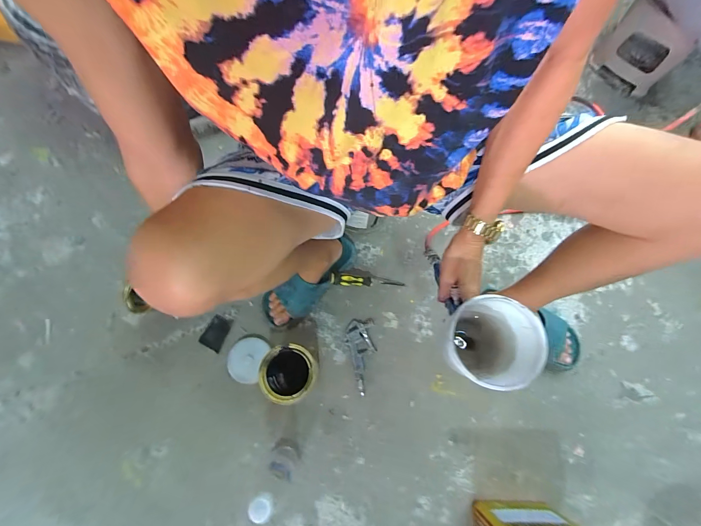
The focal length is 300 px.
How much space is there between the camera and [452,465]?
648mm

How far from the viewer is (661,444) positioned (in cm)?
67.8

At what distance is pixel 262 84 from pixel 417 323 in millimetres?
629

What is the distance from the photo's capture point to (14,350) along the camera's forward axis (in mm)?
669

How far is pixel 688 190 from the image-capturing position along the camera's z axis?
35.2 centimetres

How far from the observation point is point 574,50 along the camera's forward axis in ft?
0.987

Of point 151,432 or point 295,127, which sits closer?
point 295,127

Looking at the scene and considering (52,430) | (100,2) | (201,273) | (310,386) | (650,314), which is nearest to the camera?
(100,2)

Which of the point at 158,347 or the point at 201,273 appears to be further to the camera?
the point at 158,347

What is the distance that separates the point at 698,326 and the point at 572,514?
565 mm

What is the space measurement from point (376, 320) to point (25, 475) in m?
0.769

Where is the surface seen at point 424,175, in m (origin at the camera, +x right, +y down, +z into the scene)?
(0.079, -0.094, 0.325)

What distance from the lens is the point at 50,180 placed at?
776 millimetres

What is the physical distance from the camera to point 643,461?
665 millimetres

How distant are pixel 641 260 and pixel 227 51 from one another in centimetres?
52.5

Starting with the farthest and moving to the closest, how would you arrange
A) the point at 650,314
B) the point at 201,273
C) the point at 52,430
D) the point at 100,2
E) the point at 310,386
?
the point at 650,314 > the point at 52,430 > the point at 310,386 > the point at 201,273 > the point at 100,2

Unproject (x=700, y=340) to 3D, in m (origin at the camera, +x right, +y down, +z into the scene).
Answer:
(0.861, 0.192, 0.749)

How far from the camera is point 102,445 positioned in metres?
0.623

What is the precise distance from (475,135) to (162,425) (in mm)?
780

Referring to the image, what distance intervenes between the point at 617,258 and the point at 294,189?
1.493 feet

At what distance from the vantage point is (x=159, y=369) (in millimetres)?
681

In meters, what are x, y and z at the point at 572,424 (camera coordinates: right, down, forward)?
(0.492, 0.358, 0.674)

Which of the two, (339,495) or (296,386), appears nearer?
(339,495)
